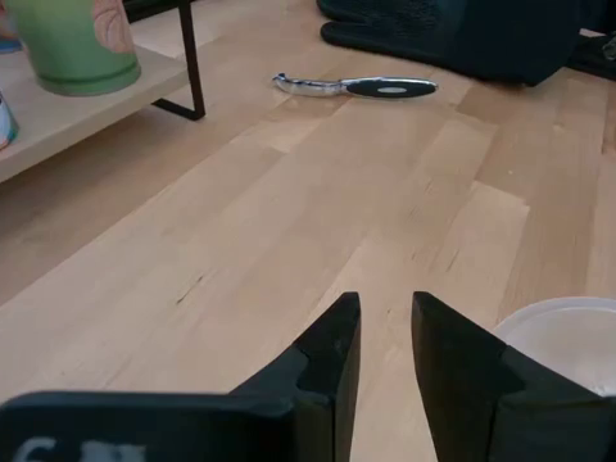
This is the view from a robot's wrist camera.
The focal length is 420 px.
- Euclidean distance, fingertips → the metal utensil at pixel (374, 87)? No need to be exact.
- Distance is 34 centimeters.
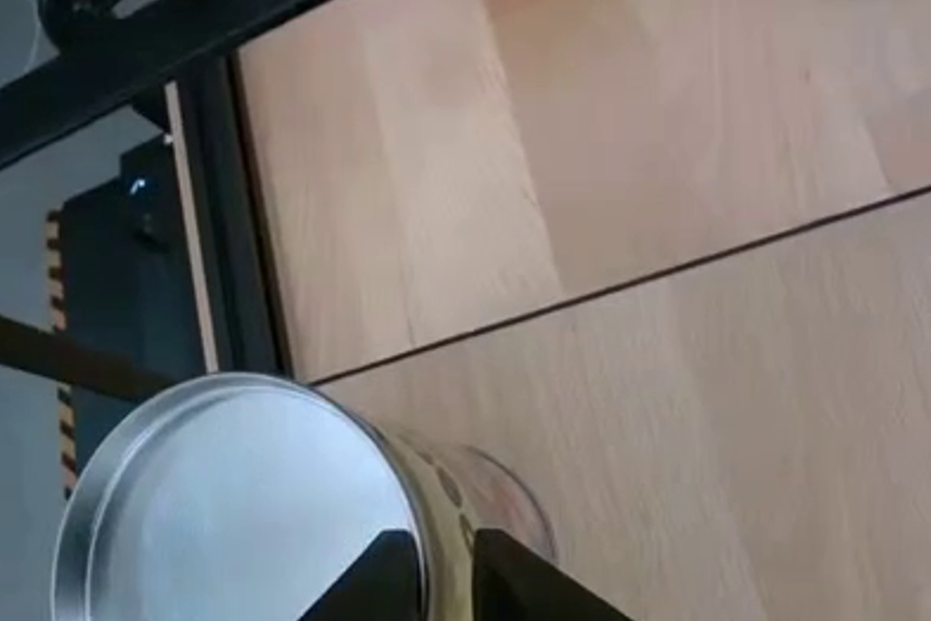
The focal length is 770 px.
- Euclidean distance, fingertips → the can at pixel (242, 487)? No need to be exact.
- Distance is 4 centimeters.
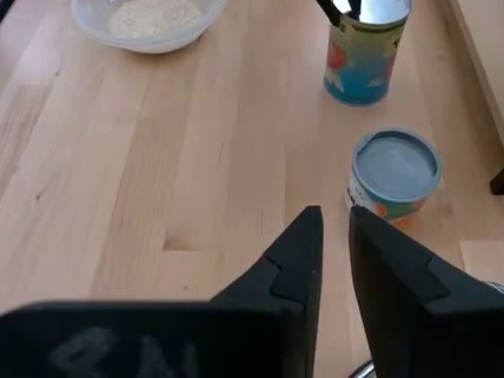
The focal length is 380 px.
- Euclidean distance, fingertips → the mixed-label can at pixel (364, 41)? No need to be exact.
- Distance is 25 centimeters.
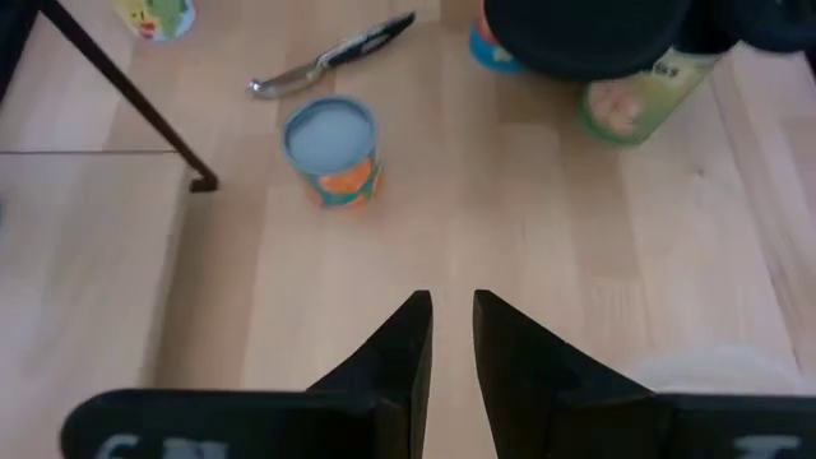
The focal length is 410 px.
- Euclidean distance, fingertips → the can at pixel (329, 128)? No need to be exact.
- Distance is 21 centimeters.
